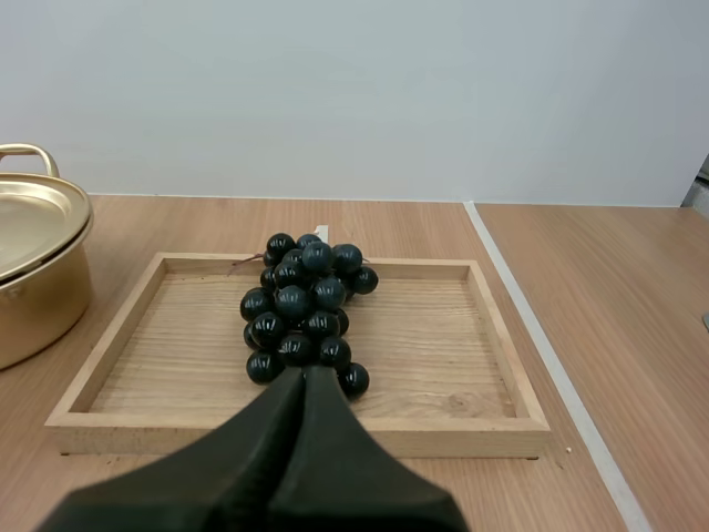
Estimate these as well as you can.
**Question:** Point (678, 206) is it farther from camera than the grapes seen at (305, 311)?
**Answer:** yes

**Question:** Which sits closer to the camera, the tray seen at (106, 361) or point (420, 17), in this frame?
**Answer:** the tray seen at (106, 361)

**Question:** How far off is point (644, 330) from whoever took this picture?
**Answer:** approximately 13.0 inches

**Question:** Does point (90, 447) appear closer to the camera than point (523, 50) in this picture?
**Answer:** yes

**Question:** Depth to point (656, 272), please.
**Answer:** approximately 15.6 inches

